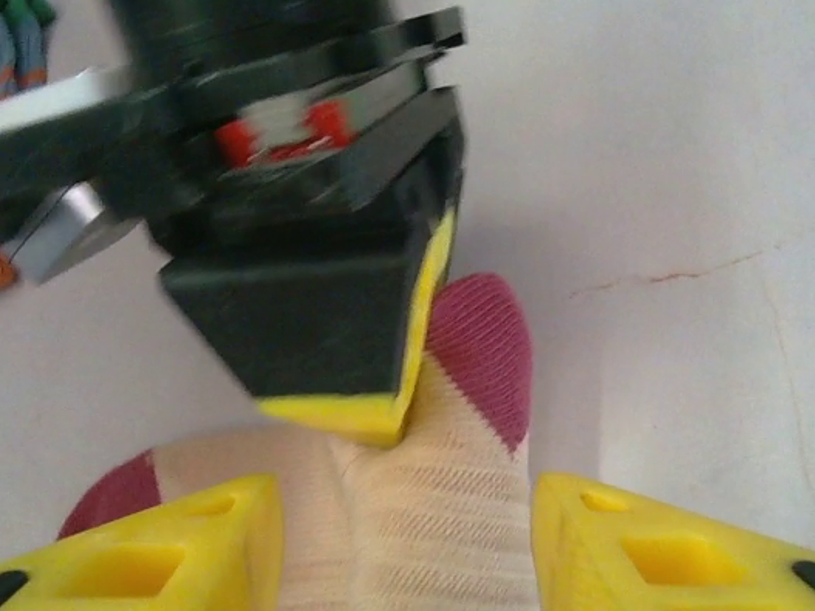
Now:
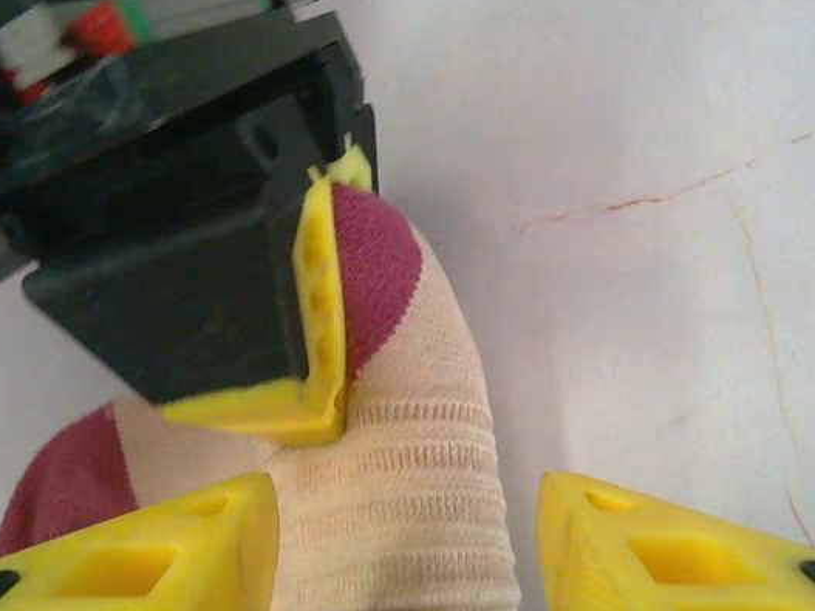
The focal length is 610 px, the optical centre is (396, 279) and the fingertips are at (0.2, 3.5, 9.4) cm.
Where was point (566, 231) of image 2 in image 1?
[612, 299]
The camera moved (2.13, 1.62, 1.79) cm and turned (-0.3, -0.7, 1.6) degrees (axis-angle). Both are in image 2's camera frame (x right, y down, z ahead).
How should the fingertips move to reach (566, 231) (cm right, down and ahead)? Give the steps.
In image 1: (612, 299)
Lens distortion: small
With the camera's turn undone = (612, 299) rotated by (0.3, 0.7, -1.6) degrees = (621, 290)
Parallax in y = 290 - 231 = 59 px
Pixels from centre = 290 - 279 = 11 px
Depth = (focal length * move down - pixels from centre * move ahead) / parallax = (610 * 1.62 - 11 * 1.79) / 59 = (988.2 - 19.69) / 59 = 968.51 / 59 = 16.4 cm
Right of the camera = (x - centre x) * depth / focal length = (566 - 396) * 16.4 / 610 = 4.6 cm
Down from the camera = (y - centre y) * depth / focal length = (231 - 279) * 16.4 / 610 = -1.3 cm
Offset = (right, down, depth) - fingertips = (4.6, -1.3, 16.4) - (0.2, 3.5, 9.4) = (4.4, -4.8, 7.0) cm
Is that point where the fingertips would close? no
